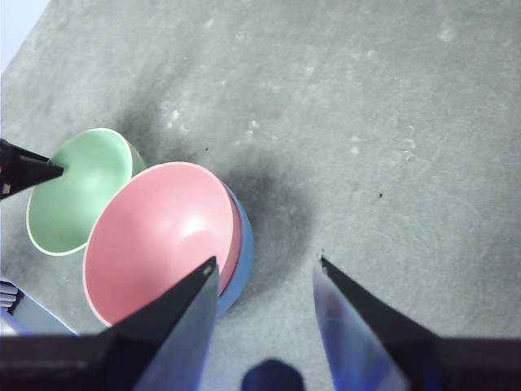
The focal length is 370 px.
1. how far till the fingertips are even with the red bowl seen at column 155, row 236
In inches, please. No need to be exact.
It's 9 in.
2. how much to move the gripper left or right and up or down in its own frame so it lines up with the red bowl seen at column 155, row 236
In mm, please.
Move 116 mm left and 107 mm down.
